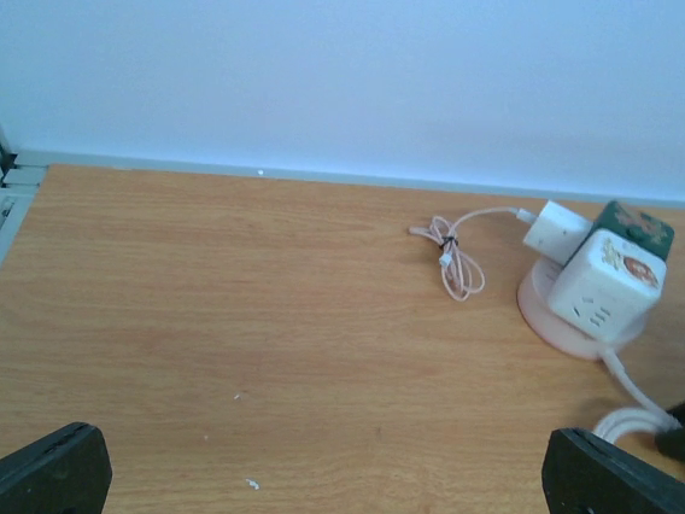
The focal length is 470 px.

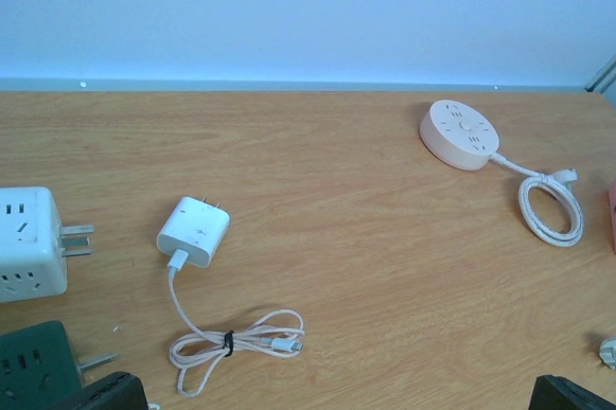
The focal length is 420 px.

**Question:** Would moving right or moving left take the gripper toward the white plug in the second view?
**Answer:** left

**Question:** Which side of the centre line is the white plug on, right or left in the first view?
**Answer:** right

